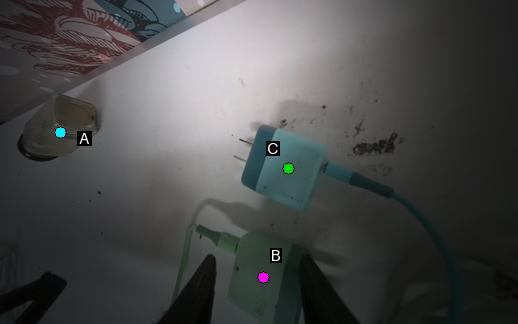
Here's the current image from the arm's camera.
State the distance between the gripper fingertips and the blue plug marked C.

Distance from the claw tips to the blue plug marked C is estimated at 51 millimeters.

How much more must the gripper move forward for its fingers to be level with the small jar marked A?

Along the gripper's pointing direction, the small jar marked A lies ahead of the fingertips by 150 millimeters.

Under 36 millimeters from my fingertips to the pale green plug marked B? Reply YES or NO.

YES

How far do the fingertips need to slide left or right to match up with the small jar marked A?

Centering the tool tip on the small jar marked A calls for a sideways translation of 237 millimeters left.

